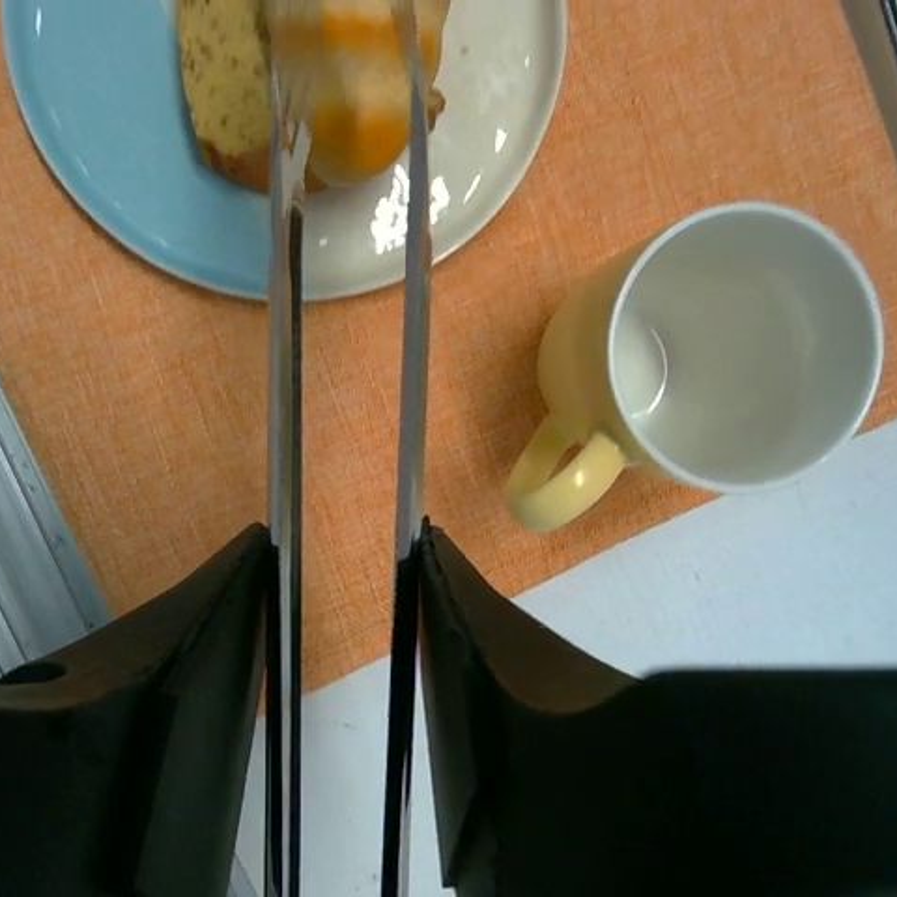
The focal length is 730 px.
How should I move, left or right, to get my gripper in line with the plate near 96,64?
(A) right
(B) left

B

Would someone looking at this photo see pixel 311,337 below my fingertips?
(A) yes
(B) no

B

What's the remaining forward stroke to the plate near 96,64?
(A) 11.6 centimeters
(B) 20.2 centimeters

B

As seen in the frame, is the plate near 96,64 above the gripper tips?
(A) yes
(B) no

A

